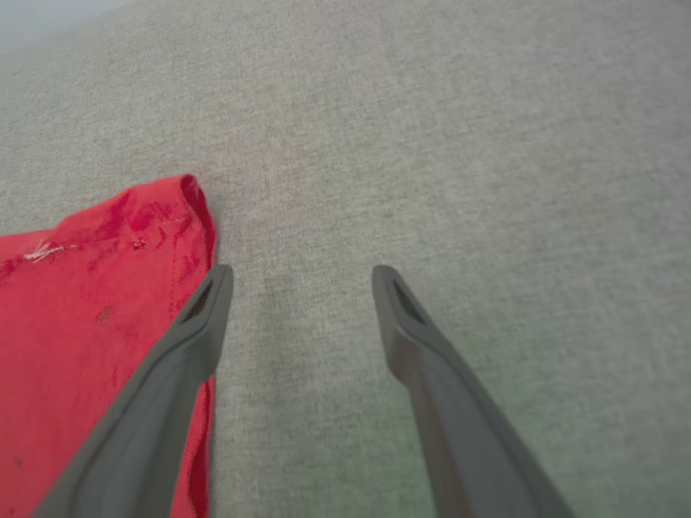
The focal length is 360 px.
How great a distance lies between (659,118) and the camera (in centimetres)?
14.1

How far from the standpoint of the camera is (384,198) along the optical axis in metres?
0.14

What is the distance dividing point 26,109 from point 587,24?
32.4 centimetres

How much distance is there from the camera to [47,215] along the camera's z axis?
0.16 meters

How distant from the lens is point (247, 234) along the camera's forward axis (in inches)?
5.43

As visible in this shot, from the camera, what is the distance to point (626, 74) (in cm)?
15.0

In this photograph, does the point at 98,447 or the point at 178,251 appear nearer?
the point at 98,447

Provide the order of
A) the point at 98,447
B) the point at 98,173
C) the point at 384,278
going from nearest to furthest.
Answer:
the point at 98,447 < the point at 384,278 < the point at 98,173

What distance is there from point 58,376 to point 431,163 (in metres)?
0.17

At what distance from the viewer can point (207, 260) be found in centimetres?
13.0

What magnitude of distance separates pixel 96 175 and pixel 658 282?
0.23 m

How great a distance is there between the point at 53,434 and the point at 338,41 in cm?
21.5

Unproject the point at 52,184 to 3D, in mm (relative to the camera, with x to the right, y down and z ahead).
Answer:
(-156, -40, 166)

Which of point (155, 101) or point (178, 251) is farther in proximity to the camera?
point (155, 101)

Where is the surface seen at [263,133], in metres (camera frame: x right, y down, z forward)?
(-0.038, -0.059, 0.159)

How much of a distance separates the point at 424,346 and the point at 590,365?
0.213 feet

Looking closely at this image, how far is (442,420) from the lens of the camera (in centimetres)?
6.7

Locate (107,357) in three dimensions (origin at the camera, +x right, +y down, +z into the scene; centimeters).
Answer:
(-9.1, 3.8, 12.3)

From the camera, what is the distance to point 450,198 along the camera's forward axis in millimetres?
136

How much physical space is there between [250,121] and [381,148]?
6.5cm

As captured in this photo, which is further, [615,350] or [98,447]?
[615,350]

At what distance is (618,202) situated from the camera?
0.424ft

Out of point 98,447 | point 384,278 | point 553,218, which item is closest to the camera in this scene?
point 98,447
